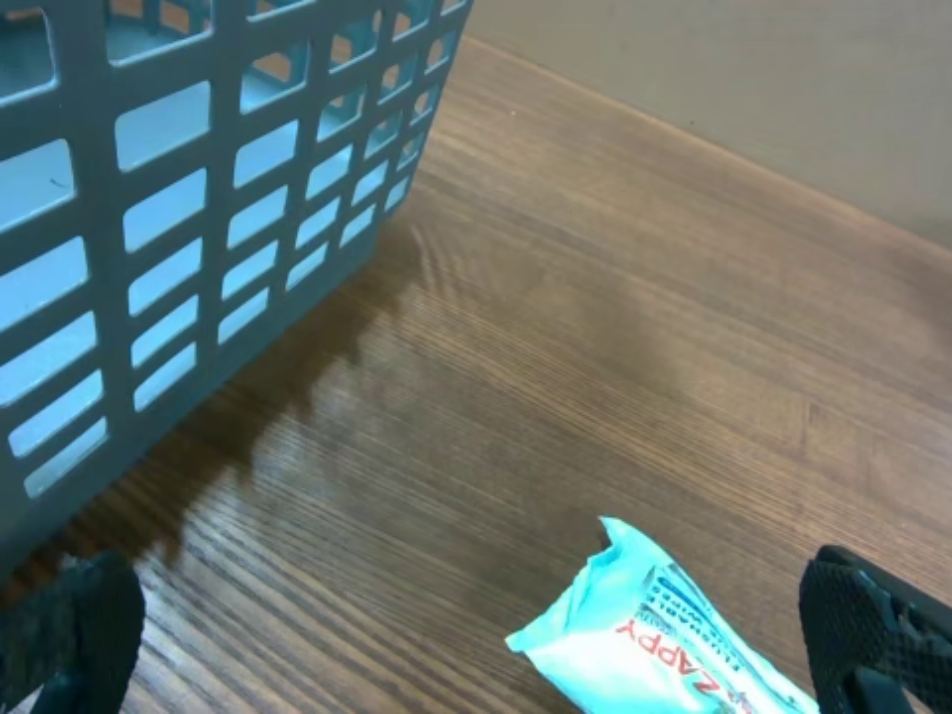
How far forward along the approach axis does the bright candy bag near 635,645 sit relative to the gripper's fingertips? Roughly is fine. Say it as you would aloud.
six centimetres
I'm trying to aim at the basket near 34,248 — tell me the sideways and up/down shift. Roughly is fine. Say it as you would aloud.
eight centimetres left, then four centimetres up
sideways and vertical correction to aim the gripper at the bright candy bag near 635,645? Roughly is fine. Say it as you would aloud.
five centimetres right, then nine centimetres down
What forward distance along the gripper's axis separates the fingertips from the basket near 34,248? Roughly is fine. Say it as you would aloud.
five centimetres
